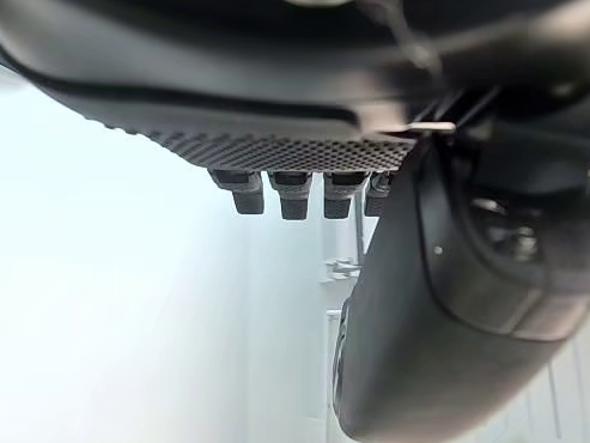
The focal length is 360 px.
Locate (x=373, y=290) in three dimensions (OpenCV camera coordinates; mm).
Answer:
(15, 13, 66)

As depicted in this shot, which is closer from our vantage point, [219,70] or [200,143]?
[219,70]

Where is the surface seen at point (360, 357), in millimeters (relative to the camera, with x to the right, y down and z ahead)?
(14, 29, 73)

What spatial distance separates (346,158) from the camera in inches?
2.95

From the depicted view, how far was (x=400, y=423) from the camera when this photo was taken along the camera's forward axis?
70 millimetres

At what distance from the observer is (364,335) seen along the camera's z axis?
0.071 m

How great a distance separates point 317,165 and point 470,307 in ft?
0.159

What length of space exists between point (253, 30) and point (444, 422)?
0.239 feet

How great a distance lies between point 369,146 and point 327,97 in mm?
22

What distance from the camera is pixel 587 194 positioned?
0.149 ft

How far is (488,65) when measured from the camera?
0.040 m

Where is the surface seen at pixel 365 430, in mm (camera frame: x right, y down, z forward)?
(17, 49, 78)

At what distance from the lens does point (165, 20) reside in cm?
4.3

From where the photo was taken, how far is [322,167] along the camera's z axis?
8.5cm

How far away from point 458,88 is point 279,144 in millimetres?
38

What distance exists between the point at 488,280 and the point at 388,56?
29mm

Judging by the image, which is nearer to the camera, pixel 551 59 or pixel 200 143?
pixel 551 59

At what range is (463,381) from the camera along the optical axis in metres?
0.056

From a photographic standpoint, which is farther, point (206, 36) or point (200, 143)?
point (200, 143)

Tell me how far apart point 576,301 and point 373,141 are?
0.040 m

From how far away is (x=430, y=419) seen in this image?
6.6 cm
